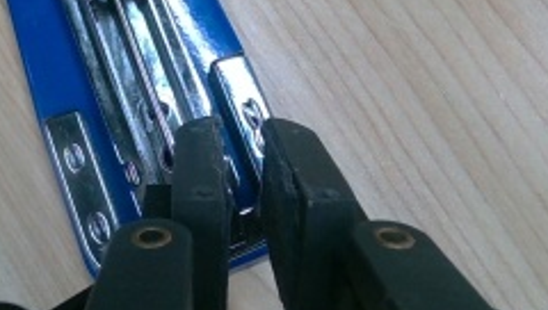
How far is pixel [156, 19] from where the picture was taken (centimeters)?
The camera is 12.2 centimeters from pixel [156, 19].

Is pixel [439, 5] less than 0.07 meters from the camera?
no

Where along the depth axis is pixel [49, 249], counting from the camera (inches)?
Its depth is about 4.7 inches.

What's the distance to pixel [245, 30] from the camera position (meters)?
Looks like 0.143 meters.

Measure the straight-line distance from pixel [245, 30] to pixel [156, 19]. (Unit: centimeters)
I get 3.0 centimeters.

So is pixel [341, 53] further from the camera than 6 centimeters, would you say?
yes

